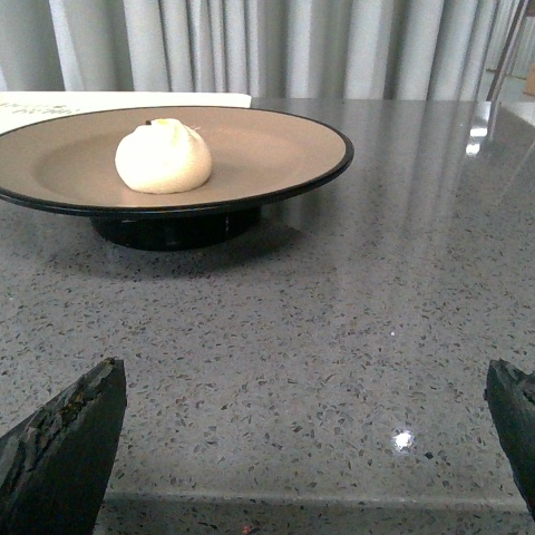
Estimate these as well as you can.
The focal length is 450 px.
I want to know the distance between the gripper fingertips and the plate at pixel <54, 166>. 25.3 cm.
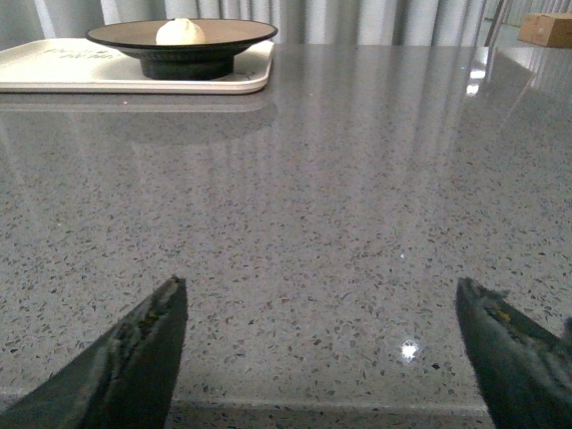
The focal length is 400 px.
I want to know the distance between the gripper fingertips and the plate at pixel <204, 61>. 38.2 cm.
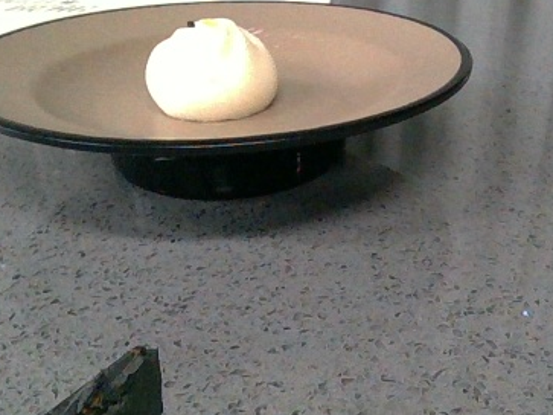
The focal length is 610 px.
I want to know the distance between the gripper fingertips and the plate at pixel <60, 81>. 25.4 cm.
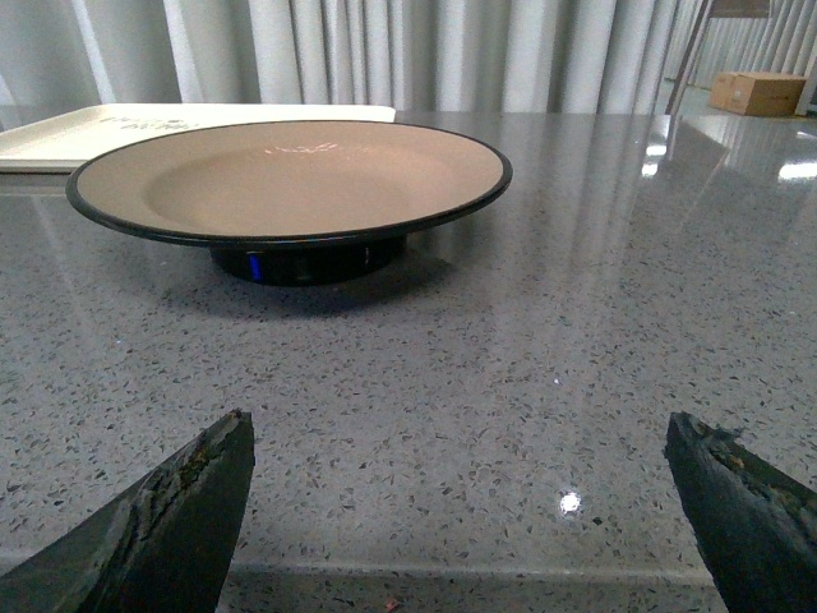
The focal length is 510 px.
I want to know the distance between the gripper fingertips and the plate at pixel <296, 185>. 26.7 cm.
